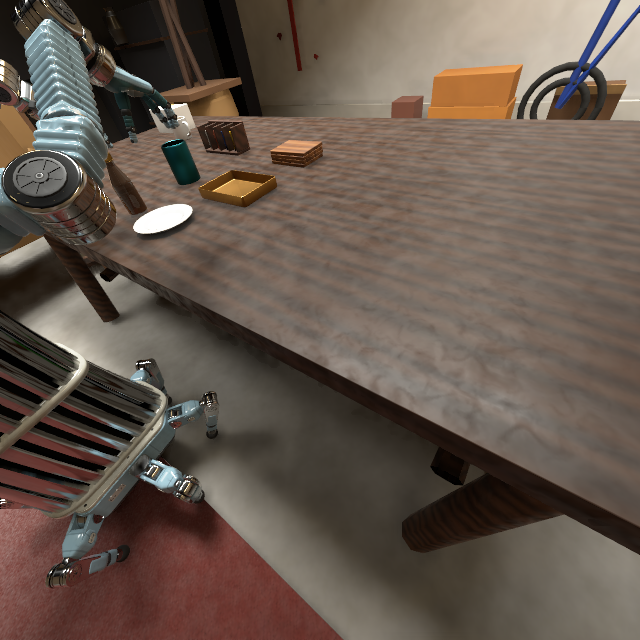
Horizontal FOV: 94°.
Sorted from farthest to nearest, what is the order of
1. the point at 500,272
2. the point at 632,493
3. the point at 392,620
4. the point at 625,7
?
the point at 625,7 > the point at 392,620 > the point at 500,272 > the point at 632,493

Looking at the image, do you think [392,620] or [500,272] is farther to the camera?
[392,620]

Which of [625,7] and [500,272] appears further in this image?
[625,7]

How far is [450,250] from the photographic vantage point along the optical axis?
2.041 ft

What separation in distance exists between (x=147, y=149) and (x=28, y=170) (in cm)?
154.3

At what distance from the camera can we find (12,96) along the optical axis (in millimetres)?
673

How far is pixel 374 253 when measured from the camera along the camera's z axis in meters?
0.653

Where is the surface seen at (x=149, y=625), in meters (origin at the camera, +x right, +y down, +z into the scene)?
(-0.500, 0.896, 0.867)

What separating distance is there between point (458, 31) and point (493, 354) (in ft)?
14.161

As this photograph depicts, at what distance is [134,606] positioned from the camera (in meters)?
0.901

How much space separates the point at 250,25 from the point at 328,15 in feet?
4.546

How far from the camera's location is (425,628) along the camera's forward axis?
2.605 feet

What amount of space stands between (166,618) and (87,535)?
1.115 ft

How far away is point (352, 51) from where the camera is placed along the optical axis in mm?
3825

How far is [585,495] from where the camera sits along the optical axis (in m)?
0.308

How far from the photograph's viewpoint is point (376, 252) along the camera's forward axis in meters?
0.654

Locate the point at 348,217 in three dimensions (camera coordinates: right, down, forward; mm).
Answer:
(75, -270, 779)

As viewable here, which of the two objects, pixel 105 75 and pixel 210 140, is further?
pixel 210 140

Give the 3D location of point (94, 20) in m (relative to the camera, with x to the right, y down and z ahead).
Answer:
(-2.611, -3.468, 3.421)

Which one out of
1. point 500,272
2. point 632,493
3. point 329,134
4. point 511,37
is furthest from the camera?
point 511,37

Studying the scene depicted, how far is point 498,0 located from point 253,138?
332.5 centimetres

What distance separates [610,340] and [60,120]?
823 millimetres

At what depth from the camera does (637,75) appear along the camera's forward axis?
2.679 metres
